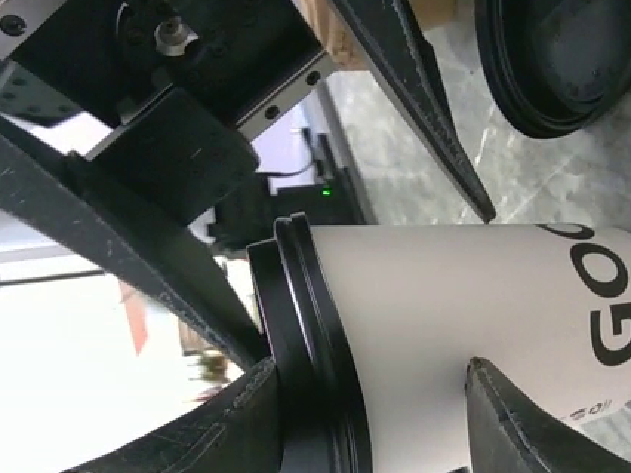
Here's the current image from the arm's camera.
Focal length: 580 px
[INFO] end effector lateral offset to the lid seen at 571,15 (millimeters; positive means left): -63
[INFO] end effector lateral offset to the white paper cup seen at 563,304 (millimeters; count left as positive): -51
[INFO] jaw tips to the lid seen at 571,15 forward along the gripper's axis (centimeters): 12.0
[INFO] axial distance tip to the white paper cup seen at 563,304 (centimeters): 2.1
